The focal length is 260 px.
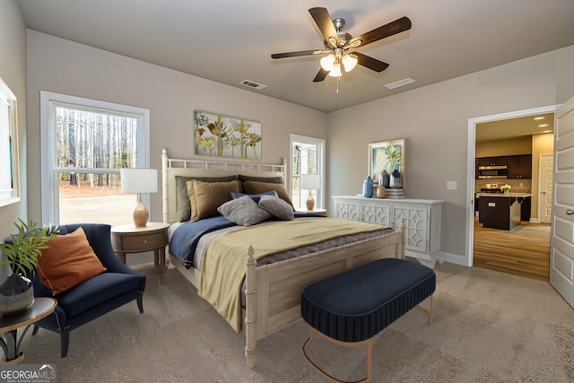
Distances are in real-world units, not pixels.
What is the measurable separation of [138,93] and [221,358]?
3181 mm

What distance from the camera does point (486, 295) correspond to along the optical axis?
277 cm

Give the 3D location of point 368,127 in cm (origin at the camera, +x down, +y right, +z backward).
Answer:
(-121, 154, -491)

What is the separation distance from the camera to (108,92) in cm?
309

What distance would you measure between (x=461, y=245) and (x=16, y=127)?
17.2 ft

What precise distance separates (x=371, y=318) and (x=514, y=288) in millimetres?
2563

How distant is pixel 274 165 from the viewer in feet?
15.3

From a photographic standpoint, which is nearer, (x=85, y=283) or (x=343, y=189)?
(x=85, y=283)

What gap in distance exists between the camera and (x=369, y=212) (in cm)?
434

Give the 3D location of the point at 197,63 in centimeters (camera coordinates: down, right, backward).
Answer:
(-166, -116, -335)

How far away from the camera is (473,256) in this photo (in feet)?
13.2

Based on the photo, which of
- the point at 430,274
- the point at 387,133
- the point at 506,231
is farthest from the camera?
the point at 506,231

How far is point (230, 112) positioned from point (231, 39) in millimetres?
1428

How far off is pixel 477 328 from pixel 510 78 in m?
3.14

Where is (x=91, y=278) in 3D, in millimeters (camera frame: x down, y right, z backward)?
(696, -1568, -2072)

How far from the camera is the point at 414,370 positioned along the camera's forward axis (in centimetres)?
167

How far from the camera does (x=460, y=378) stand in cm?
160

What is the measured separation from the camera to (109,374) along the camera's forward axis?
163 centimetres

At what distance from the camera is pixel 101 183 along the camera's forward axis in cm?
315

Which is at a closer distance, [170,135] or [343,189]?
[170,135]

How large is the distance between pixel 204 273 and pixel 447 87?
4.20 m

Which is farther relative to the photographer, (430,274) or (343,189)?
(343,189)

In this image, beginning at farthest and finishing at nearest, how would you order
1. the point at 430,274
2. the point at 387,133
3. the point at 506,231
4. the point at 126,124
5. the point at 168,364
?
the point at 506,231
the point at 387,133
the point at 126,124
the point at 430,274
the point at 168,364
